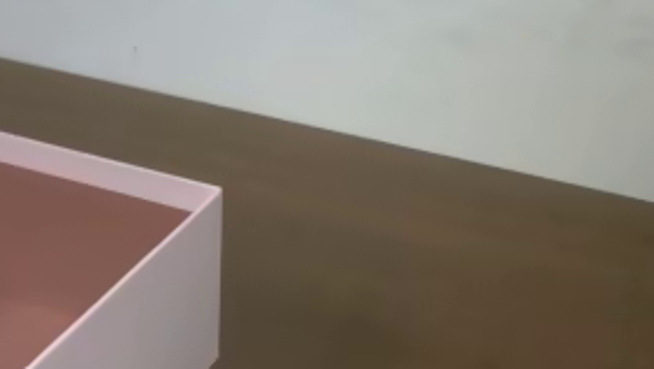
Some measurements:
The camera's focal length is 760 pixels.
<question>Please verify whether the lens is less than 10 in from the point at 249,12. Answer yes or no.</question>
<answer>no</answer>
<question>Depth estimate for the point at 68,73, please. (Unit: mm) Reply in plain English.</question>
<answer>Along the camera's viewing axis, the point at 68,73 is 704 mm out.</answer>
